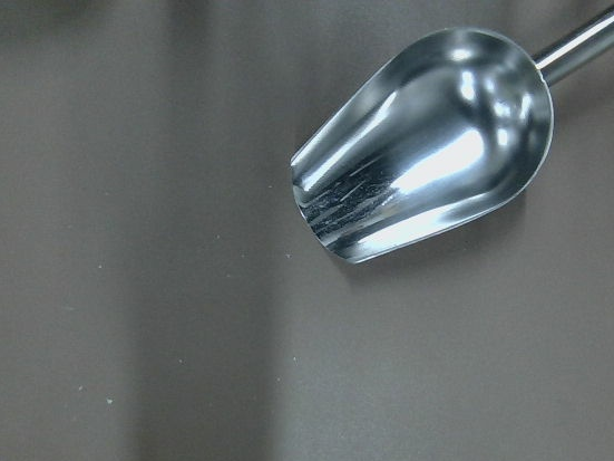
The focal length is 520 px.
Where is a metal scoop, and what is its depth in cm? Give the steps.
Position in the image: (440, 140)
Opposite edges: (421, 40), (542, 160)
Apparent size = √((542 - 421)² + (160 - 40)²) = 170 px
Real size ≈ 8.8 cm
Distance from the camera = focal length · real size / apparent size = 520 · 8.8 / 170 = 26.9 cm
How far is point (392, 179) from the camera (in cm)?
28.2
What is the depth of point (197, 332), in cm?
31.1
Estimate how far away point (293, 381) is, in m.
0.312
